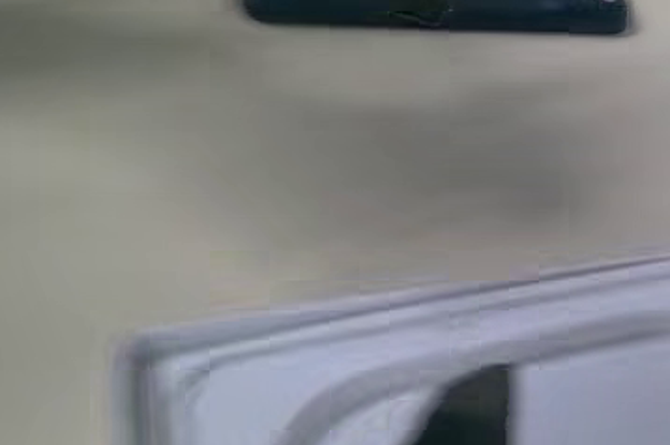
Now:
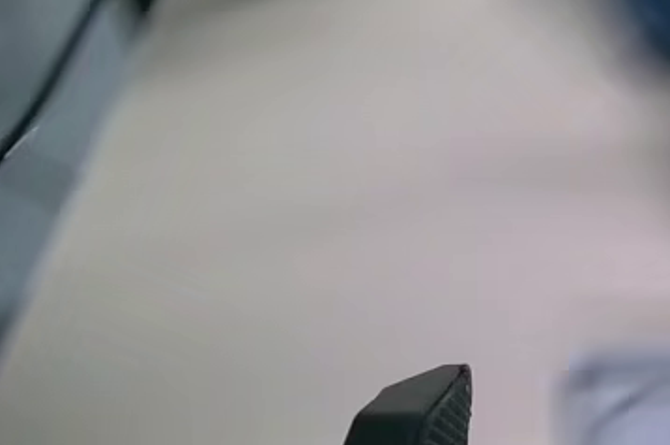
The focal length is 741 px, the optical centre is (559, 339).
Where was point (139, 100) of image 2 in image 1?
out of view
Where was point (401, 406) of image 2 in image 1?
on the gripper
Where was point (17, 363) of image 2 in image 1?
out of view
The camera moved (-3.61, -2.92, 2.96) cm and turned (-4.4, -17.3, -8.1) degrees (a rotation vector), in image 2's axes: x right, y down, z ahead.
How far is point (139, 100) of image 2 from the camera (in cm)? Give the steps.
In image 1: out of view, so can't triangulate
Estimated depth ≈ 25.6 cm
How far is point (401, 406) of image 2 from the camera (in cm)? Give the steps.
In image 1: it moves with the camera, so can't triangulate
Estimated depth ≈ 8.0 cm
